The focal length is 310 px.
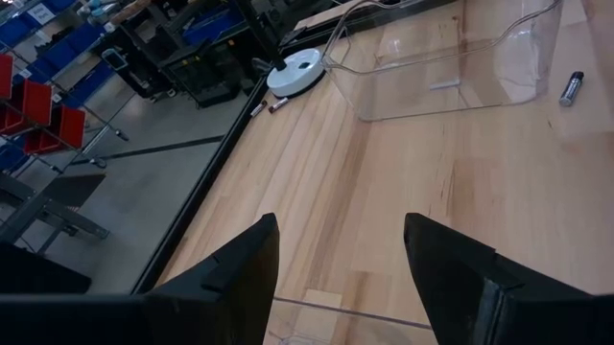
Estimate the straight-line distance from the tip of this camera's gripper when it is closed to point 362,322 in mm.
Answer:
207

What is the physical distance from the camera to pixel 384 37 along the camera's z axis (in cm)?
57.8

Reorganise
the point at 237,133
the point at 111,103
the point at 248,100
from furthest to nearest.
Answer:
the point at 111,103, the point at 248,100, the point at 237,133

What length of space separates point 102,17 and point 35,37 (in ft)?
4.000

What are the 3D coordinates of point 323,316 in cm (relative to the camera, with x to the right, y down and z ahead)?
(1.4, 13.6, 29.8)

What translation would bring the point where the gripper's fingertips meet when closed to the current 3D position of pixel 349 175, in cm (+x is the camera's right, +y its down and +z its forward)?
(4.2, -1.8, 29.0)

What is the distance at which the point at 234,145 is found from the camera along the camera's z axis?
0.595 m

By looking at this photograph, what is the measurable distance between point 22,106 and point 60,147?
0.481 metres

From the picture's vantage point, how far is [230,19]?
9.761 ft

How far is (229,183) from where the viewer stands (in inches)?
20.50

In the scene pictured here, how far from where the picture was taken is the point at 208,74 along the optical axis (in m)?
2.914

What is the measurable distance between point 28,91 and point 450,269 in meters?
4.247

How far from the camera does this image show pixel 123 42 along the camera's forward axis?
3.582m

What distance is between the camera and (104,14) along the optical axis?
3.409 m

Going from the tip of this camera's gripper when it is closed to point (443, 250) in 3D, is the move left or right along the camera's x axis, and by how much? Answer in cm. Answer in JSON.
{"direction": "right", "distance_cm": 2.4}

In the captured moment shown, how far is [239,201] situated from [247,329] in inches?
16.35

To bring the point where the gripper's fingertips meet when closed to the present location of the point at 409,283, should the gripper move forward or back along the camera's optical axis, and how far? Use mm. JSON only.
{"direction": "forward", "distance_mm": 170}

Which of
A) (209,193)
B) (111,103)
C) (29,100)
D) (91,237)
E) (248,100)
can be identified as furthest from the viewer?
(111,103)

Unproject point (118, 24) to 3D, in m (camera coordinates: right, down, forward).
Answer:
(-2.122, -1.682, 3.422)

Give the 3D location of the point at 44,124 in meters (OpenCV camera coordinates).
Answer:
(-2.703, -0.524, 3.141)

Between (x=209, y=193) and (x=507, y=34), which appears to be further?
(x=209, y=193)

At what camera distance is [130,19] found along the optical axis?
3.469m

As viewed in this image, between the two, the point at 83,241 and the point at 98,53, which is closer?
the point at 83,241

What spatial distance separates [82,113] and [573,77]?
166.22 inches

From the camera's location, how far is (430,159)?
357 millimetres

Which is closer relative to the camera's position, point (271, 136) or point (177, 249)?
point (177, 249)

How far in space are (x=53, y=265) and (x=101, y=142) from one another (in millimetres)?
2557
